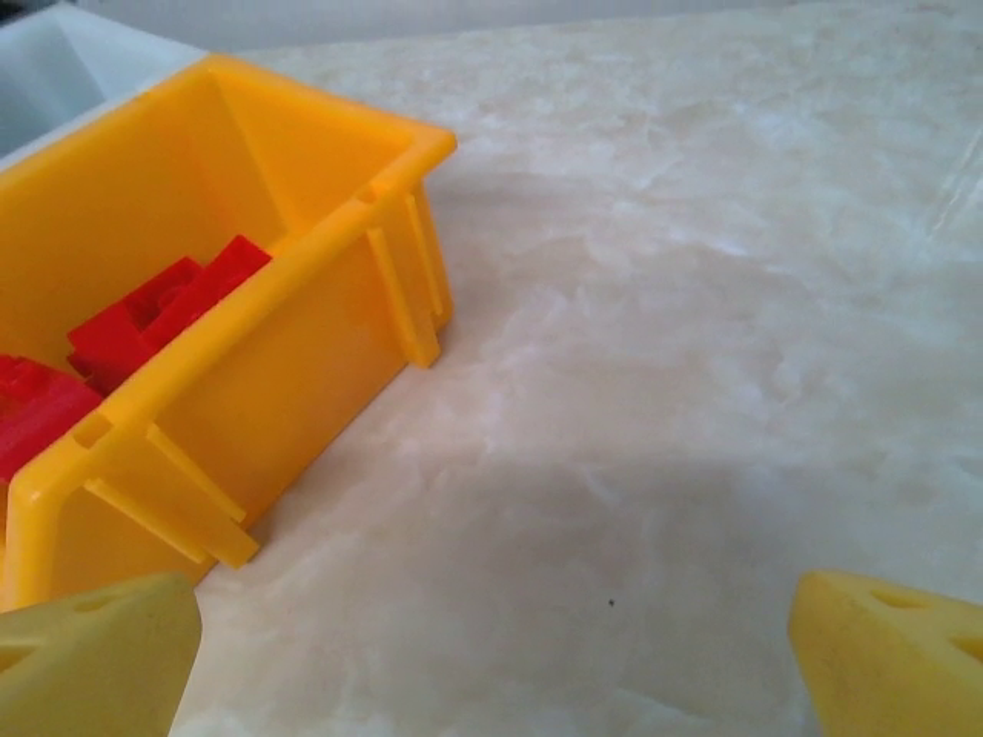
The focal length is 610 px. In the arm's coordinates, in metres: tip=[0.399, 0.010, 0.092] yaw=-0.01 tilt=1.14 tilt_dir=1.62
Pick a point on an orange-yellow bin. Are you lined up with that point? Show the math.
Orange-yellow bin: pixel (158, 482)
Going straight down, the gripper lands at: (533, 708)
Gap right in the image: about -0.083 m
Gap up in the image: about 0.039 m
Image right, in the arm's axes = (cos(yaw), sin(yaw)) = (cos(-0.01), sin(-0.01)) = (1.000, -0.010)
Image up, in the arm's axes = (-sin(yaw), cos(yaw)) = (0.010, 1.000)
Move = gap right * image right + gap up * image up = -0.083 * (1.000, -0.010) + 0.039 * (0.010, 1.000) = (-0.083, 0.040) m
New position = tip + move = (0.399, 0.010) + (-0.083, 0.040) = (0.316, 0.050) m
Distance to move = sqrt((-0.083)^2 + 0.040^2) = 0.092 m
Lined up (within 0.02 m)? 0.092 >= 0.02, so no
